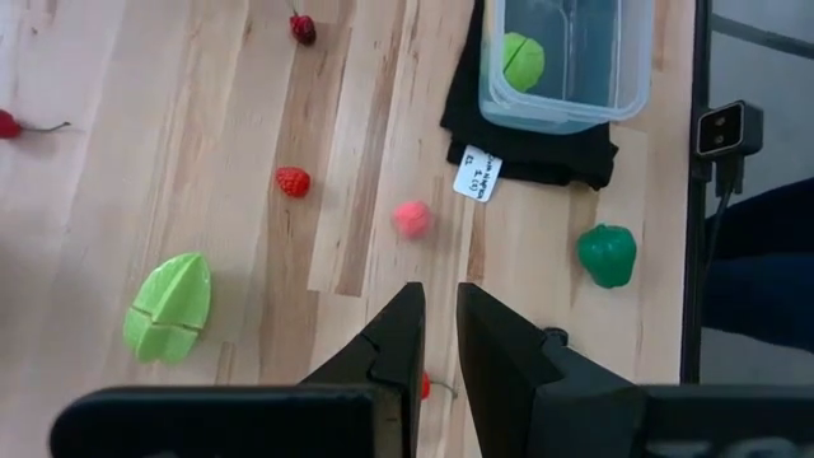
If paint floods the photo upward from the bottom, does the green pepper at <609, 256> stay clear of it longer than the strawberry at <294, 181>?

no

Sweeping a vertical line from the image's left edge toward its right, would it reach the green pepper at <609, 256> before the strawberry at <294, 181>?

no

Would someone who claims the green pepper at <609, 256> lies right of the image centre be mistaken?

no

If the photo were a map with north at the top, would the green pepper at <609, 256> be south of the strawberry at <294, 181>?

yes

